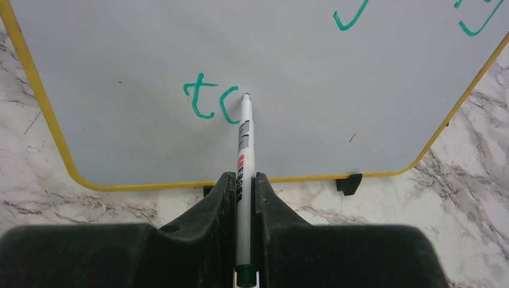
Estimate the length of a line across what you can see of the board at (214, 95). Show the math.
Physical size ≈ 34.5 cm
Edges: (35, 95), (467, 95)
Apparent size = 467 − 35 = 432 px
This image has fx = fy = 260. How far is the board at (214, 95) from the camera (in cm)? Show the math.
Depth = focal length × physical size / apparent size = 260 × 34.5 / 432 = 20.8 cm
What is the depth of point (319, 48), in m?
0.182
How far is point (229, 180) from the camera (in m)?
0.126
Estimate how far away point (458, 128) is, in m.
0.389
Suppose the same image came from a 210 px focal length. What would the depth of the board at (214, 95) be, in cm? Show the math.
Depth = focal length × physical size / apparent size = 210 × 34.5 / 432 = 16.8 cm
